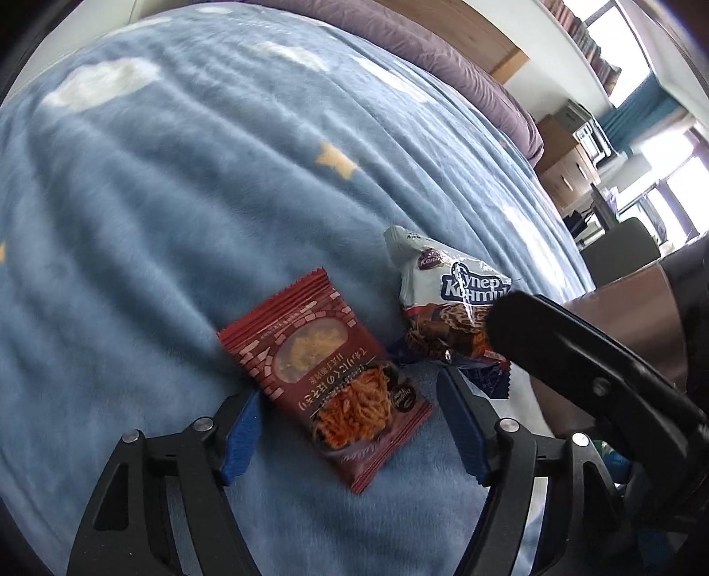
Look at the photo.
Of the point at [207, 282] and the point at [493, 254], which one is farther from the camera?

point at [493, 254]

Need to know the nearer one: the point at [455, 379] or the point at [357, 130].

point at [455, 379]

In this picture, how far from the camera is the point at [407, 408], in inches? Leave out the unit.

4.6

